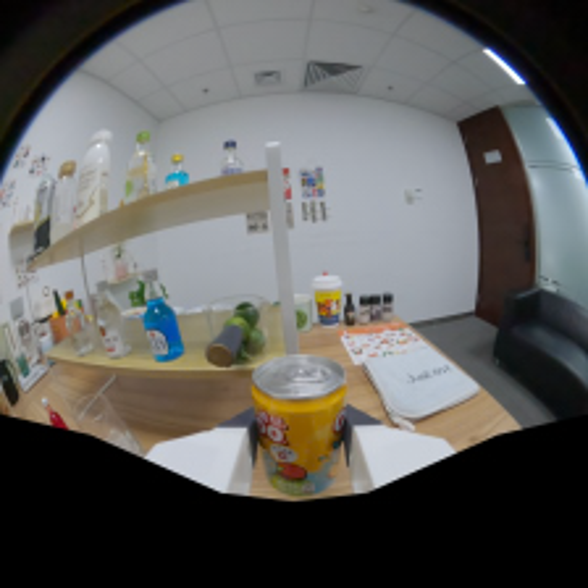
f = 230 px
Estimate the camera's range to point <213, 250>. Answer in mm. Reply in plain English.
It's about 1950 millimeters away.
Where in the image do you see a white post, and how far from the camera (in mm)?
<282, 242>, 170 millimeters
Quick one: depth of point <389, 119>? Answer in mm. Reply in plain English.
Roughly 1695 millimeters from the viewpoint.
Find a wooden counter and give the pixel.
<434, 418>
